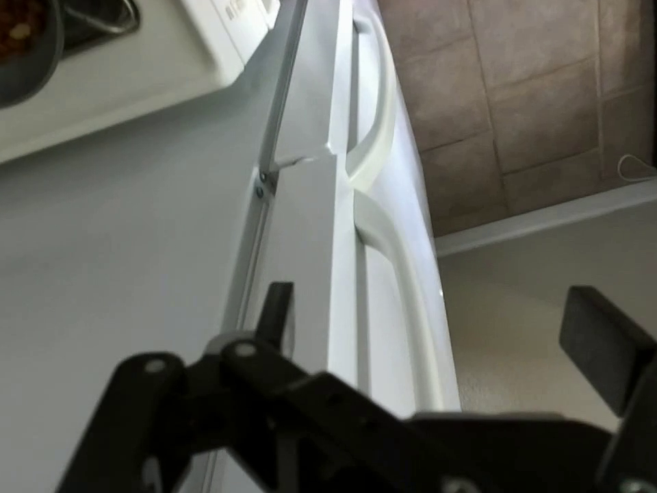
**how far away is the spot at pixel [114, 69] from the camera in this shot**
~446 mm

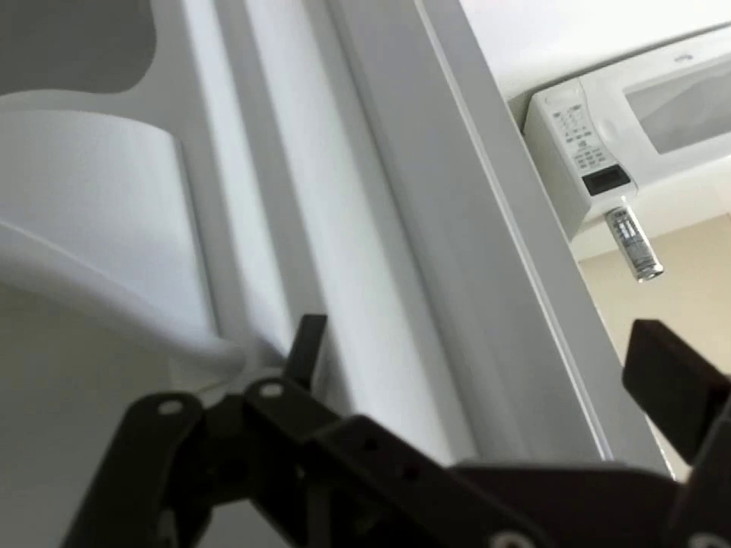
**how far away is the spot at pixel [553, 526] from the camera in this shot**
~82 mm

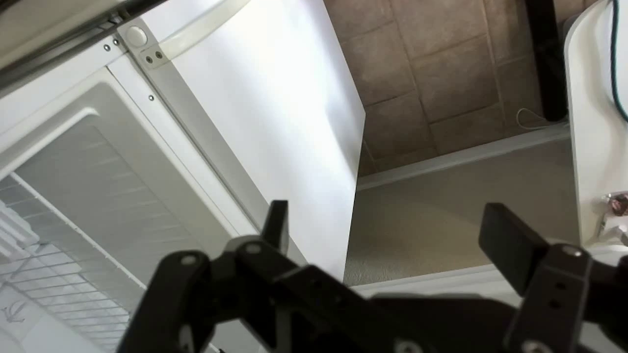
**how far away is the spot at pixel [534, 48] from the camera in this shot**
~1329 mm

